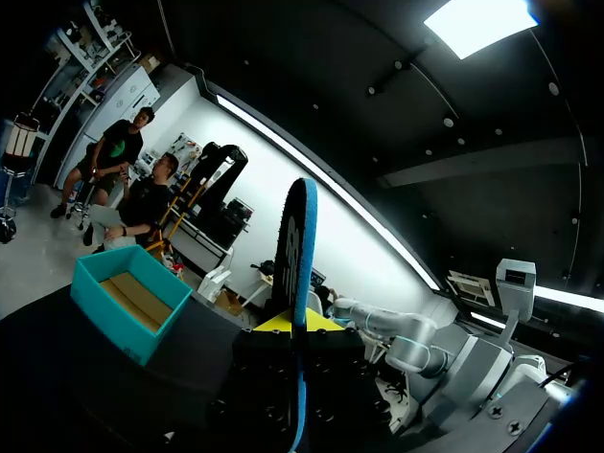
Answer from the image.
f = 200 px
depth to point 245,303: 108.4 in
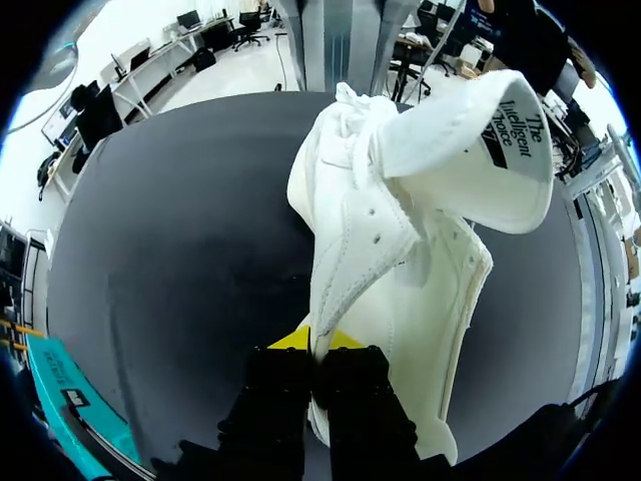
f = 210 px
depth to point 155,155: 11.6 in
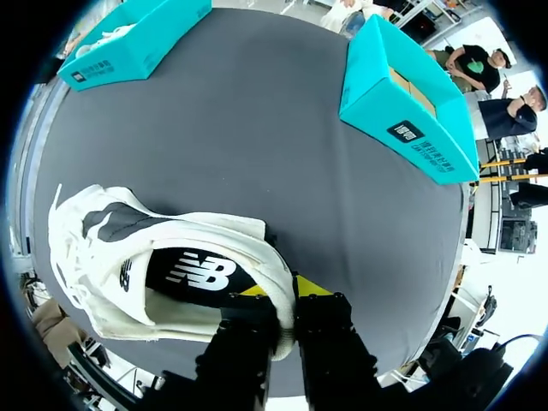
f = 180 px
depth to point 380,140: 12.2 in
